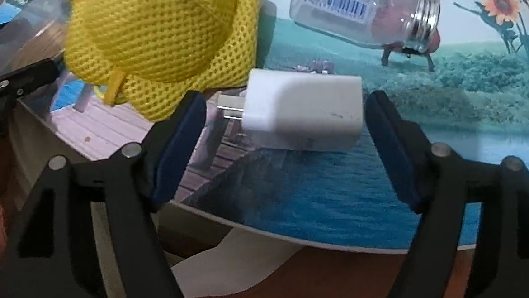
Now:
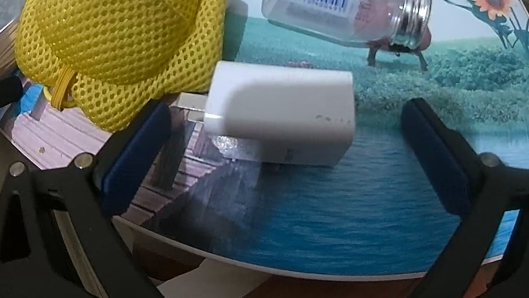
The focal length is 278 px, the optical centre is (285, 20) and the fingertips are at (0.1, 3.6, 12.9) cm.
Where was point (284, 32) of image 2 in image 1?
[308, 33]
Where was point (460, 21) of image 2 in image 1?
[468, 26]
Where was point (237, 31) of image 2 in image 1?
[267, 31]
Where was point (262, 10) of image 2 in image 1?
[290, 12]
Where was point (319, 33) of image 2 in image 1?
[340, 35]
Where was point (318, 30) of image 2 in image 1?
[339, 33]
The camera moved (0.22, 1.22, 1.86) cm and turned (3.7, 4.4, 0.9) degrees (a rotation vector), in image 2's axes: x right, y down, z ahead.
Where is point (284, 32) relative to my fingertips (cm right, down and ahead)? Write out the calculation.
Match in image 1: (308, 33)
Lens distortion: small
Without the rotation = (308, 33) rotated by (-3.7, -4.4, -0.9) degrees = (287, 51)
Disparity in y = 51 - 32 = 19 px
Pixels from centre = 51 - 20 = 31 px
Depth = (focal length · move down - pixels from centre · move ahead) / disparity = (278 · 1.22 - 31 · 1.86) / 19 = (339.16 - 57.66) / 19 = 281.5 / 19 = 14.8 cm
Right of the camera = (x - centre x) · depth / focal length = (284 - 285) · 14.8 / 278 = -0.1 cm
Down from the camera = (y - centre y) · depth / focal length = (32 - 20) · 14.8 / 278 = 0.6 cm
Offset = (right, down, depth) - fingertips = (-0.1, 0.6, 14.8) - (0.1, 3.6, 12.9) = (-0.2, -3.0, 1.9) cm
Would closing now pinch that exact spot? no
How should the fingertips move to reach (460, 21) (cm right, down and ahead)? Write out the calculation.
Match in image 1: (468, 26)
Lens distortion: too large to triangulate
Depth ≈ 15.2 cm
Right of the camera ≈ 11.1 cm
Down from the camera ≈ 0.1 cm
Offset = (right, down, depth) - fingertips = (11.1, 0.1, 15.2) - (0.1, 3.6, 12.9) = (11.0, -3.5, 2.3) cm
Would closing now pinch that exact spot? no
